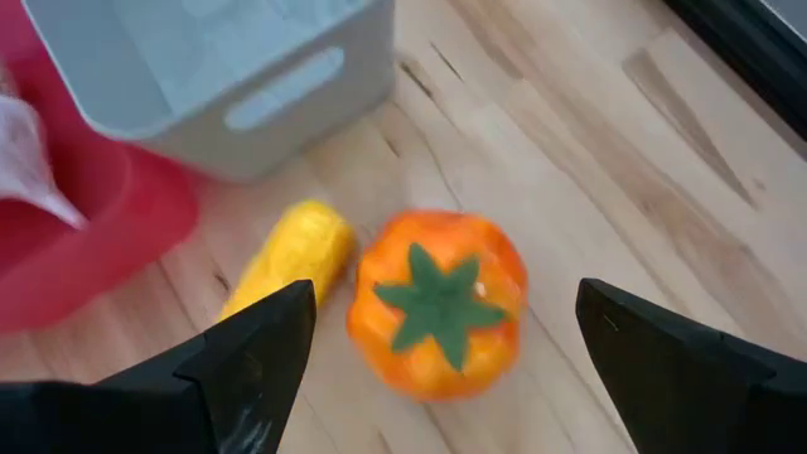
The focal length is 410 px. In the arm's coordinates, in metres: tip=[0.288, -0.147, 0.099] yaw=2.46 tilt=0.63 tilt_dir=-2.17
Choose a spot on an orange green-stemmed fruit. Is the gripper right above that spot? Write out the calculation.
Orange green-stemmed fruit: at (439, 303)
Where the gripper would land: (444, 312)
Error right in the image ≈ -0.001 m
Error up in the image ≈ 0.003 m
Image right, in the arm's axes = (cos(yaw), sin(yaw)) = (cos(2.46), sin(2.46)) = (-0.777, 0.630)
Image up, in the arm's axes = (-sin(yaw), cos(yaw)) = (-0.630, -0.777)
Move = error right × image right + error up × image up = -0.001 × (-0.777, 0.630) + 0.003 × (-0.630, -0.777) = (-0.001, -0.003) m
Goal = tip + move = (0.288, -0.147) + (-0.001, -0.003) = (0.287, -0.150) m
Distance to move = √((-0.001)² + (-0.003)²) = 0.003 m
Lined up (within 0.02 m)? 0.003 < 0.02, so yes
